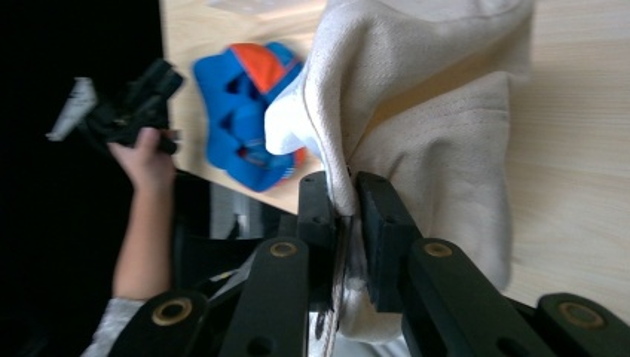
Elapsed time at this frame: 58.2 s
Operator: Please tell me the depth of the spot at [562, 268] as seen from the camera. Write numbers in words.
Robot: twenty-three centimetres
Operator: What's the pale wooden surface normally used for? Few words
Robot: Putting things on or working at
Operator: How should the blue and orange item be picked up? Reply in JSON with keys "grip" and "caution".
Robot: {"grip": "light pinch on an exposed edge", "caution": "move slowly and don't crush it"}
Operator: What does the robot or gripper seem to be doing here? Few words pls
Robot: Grasping a cream-coloured cloth item
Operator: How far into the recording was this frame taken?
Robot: It was taken 58.2 s in.
